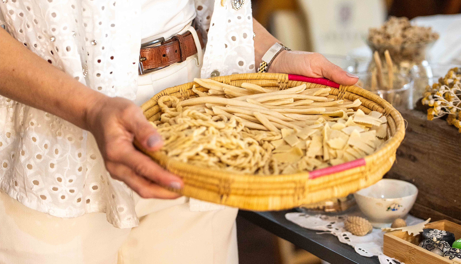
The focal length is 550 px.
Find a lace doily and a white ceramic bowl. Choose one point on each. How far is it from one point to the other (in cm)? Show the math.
Lace doily: pixel (345, 237), depth ≈ 95.9 cm
White ceramic bowl: pixel (386, 201), depth ≈ 95.9 cm
Gap across the image ≈ 9.5 cm
Depth gap = 95.9 − 95.9 = 0.0 cm
Distance = √(gap across the image² + depth gap²) = √(9.5² + 0.0²) = 9.5 cm
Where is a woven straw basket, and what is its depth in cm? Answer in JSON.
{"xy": [282, 183], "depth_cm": 65.8}
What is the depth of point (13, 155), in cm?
84.6
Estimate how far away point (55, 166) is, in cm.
80.8
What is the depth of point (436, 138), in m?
0.994
